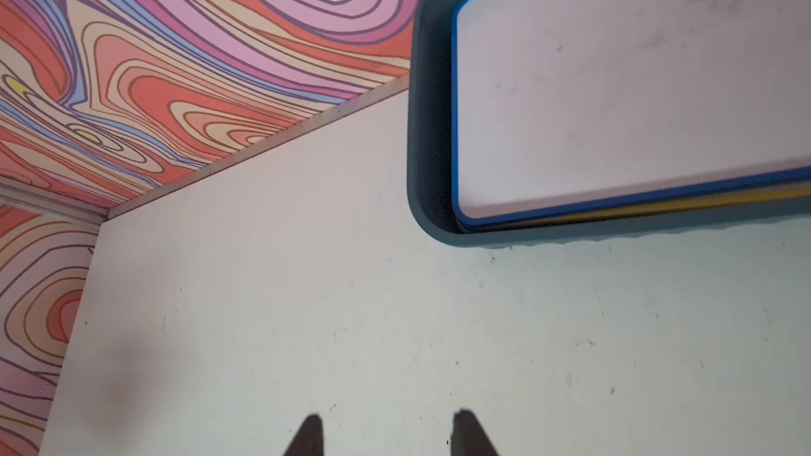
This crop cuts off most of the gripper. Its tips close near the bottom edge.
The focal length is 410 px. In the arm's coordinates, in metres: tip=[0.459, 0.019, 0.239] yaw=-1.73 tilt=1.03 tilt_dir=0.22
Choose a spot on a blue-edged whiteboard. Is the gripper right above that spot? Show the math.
Blue-edged whiteboard: at (762, 34)
Spot straight below the gripper: (575, 427)
Offset right in the image ≈ 0.154 m
Offset up in the image ≈ 0.198 m
Image right, in the arm's axes = (cos(yaw), sin(yaw)) = (cos(-1.73), sin(-1.73)) = (-0.159, -0.987)
Image up, in the arm's axes = (-sin(yaw), cos(yaw)) = (0.987, -0.159)
Move = offset right × image right + offset up × image up = 0.154 × (-0.159, -0.987) + 0.198 × (0.987, -0.159) = (0.171, -0.183) m
Goal = tip + move = (0.459, 0.019) + (0.171, -0.183) = (0.630, -0.164) m
Length of the move = √(0.171² + (-0.183)²) = 0.250 m
Lined up (within 0.02 m)? 0.250 ≥ 0.02, so no
